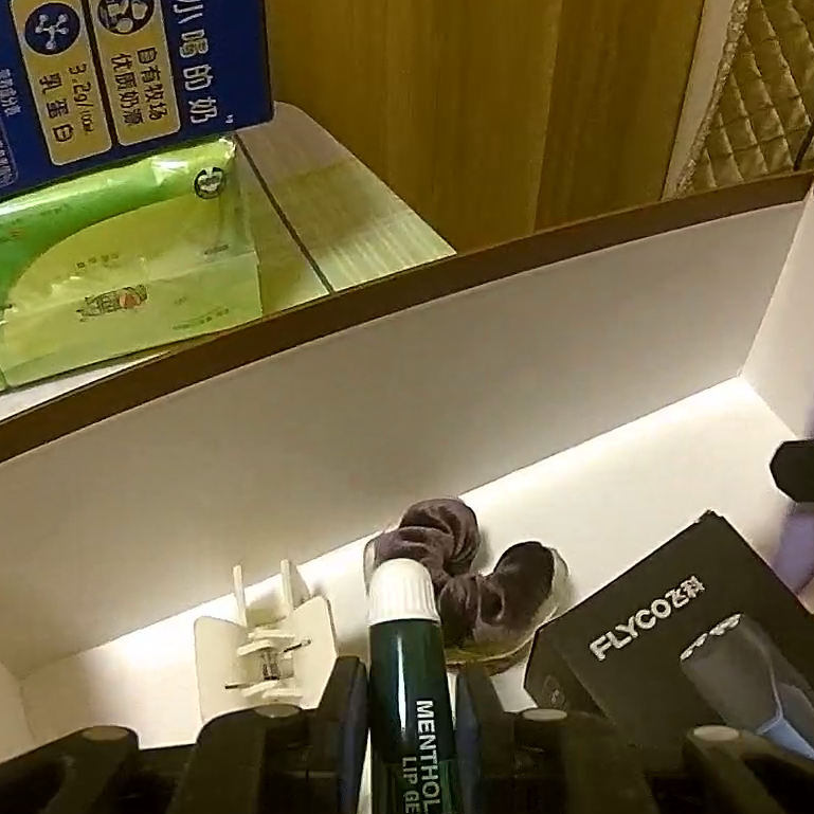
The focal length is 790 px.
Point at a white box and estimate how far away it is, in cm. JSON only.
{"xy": [611, 378], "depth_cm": 28.2}
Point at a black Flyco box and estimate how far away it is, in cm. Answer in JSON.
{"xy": [699, 636], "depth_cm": 21.5}
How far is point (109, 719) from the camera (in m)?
0.240
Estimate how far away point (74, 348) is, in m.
0.319
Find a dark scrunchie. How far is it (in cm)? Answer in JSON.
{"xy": [482, 608], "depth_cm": 23.3}
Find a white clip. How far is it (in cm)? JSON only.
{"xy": [282, 661], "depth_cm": 21.3}
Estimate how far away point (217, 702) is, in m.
0.203
